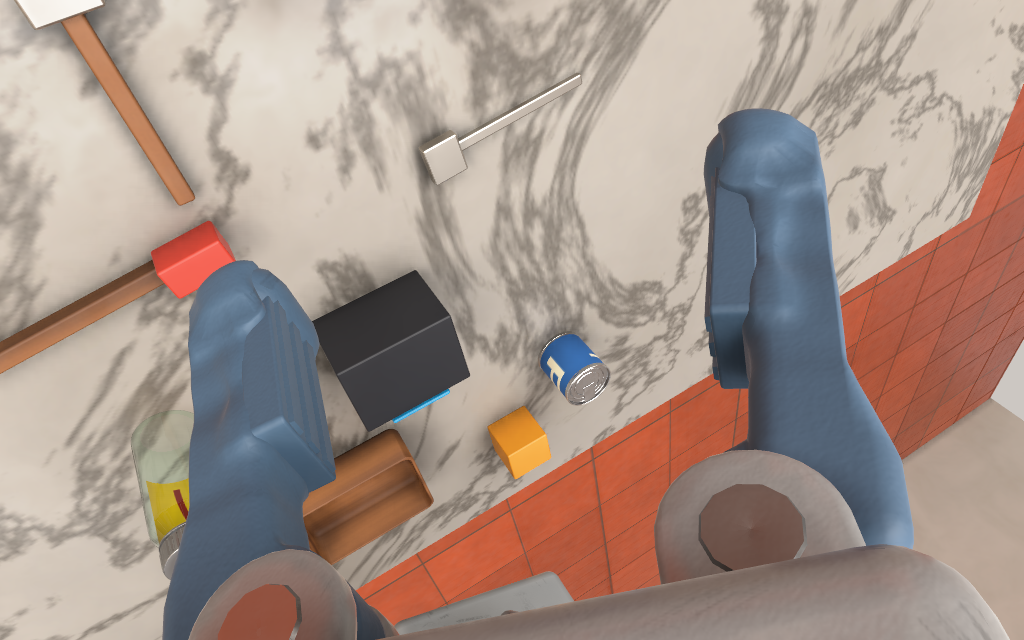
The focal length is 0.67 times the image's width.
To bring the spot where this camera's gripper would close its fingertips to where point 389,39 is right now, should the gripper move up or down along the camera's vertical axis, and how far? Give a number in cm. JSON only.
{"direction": "up", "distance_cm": 17.5}

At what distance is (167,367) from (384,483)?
287 millimetres

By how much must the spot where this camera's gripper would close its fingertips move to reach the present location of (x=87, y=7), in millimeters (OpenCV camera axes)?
(-220, -150, 243)

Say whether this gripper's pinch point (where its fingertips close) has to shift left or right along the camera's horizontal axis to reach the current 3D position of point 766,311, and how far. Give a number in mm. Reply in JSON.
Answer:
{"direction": "right", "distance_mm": 33}

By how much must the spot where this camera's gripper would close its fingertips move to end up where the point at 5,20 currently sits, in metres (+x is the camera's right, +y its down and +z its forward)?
(-0.260, -0.141, 0.240)

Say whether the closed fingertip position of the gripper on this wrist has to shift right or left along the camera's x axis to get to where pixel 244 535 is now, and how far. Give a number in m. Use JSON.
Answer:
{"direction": "left", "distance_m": 0.029}

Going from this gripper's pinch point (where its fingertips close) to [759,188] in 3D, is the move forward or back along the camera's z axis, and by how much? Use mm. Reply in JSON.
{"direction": "back", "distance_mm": 26}

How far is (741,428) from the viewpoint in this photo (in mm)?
3297

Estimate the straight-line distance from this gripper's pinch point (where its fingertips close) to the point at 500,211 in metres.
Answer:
0.49

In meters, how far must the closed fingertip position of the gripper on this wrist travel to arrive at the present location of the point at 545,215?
0.52

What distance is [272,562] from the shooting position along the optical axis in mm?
77

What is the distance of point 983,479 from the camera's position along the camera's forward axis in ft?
16.07

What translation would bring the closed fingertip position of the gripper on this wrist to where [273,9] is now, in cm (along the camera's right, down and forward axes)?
(-14.1, -17.4, 30.1)

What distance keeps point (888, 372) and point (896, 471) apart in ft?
14.15

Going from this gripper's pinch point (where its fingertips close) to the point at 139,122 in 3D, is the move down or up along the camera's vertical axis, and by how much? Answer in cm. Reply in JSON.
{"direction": "up", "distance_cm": 10.3}

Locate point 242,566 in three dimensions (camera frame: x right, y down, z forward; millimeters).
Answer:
(-31, 28, 80)

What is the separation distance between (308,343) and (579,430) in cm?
79.2

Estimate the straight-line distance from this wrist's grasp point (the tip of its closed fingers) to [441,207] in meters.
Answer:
0.46

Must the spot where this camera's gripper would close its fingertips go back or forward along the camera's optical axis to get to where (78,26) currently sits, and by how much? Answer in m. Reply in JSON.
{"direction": "forward", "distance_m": 0.249}

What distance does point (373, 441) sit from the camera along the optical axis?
69.3 centimetres
